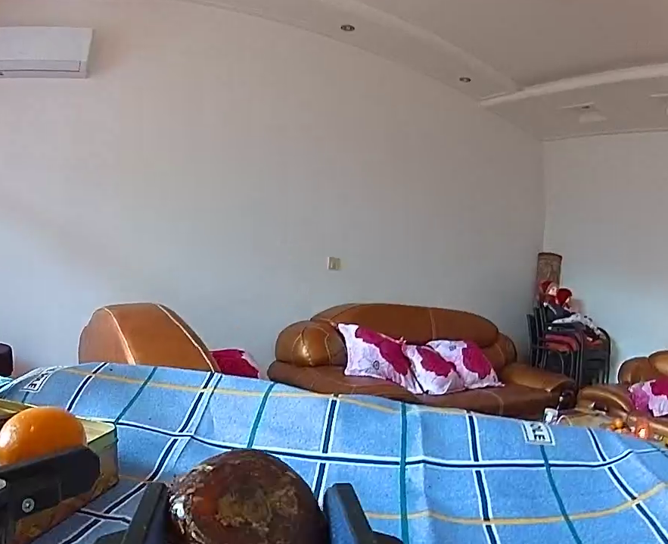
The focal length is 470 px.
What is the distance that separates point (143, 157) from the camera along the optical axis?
2.498 m

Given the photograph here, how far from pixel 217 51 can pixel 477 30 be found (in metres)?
1.824

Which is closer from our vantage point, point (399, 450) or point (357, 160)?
point (399, 450)

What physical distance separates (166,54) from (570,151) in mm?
3759

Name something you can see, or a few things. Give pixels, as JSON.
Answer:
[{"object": "brown water chestnut", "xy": [248, 521]}]

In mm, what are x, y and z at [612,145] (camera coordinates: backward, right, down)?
(-3837, 2727, -1356)

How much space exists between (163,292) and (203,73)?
4.647 feet

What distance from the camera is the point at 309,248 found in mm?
3063

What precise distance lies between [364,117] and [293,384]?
2015mm

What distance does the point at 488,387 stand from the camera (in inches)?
112.38

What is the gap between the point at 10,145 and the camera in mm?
2080

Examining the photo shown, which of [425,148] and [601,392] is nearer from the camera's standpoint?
[601,392]

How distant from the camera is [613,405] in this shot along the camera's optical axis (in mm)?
2722

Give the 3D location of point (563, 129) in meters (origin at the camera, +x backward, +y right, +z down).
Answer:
(-4.094, 2.301, -1.508)

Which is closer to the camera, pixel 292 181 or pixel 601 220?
pixel 292 181

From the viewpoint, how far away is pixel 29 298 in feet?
7.039

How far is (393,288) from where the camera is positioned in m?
3.408

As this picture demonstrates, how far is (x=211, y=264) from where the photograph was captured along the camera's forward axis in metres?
2.717
